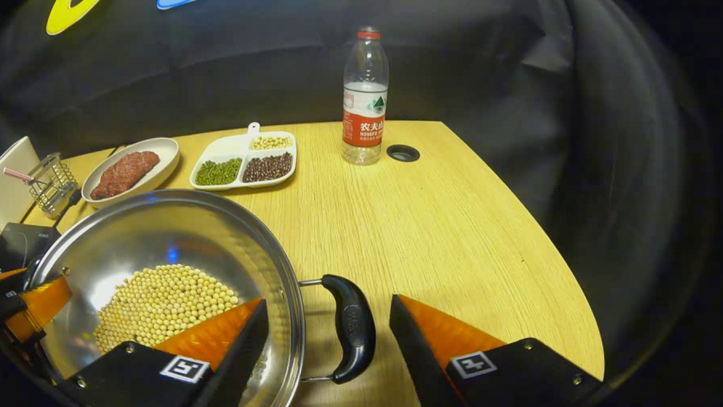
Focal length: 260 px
(1) ok so the spot at x=418, y=278 and the spot at x=329, y=50, which one is further away from the camera in this shot
Solution: spot at x=329, y=50
(2) ok so the spot at x=469, y=368 and the spot at x=327, y=129, which one is further away from the camera in this shot
Solution: spot at x=327, y=129
(3) ok so the spot at x=331, y=356 and the spot at x=467, y=149, which one is further away from the camera in this shot
Solution: spot at x=467, y=149
(4) Camera-to-spot at x=359, y=186 range? Measure in inches. Number only.
Solution: 13.6
(5) If you measured straight from the spot at x=327, y=129 to the spot at x=467, y=149 with a ruler, what would you get? Measure in inches. Number only.
Solution: 10.8
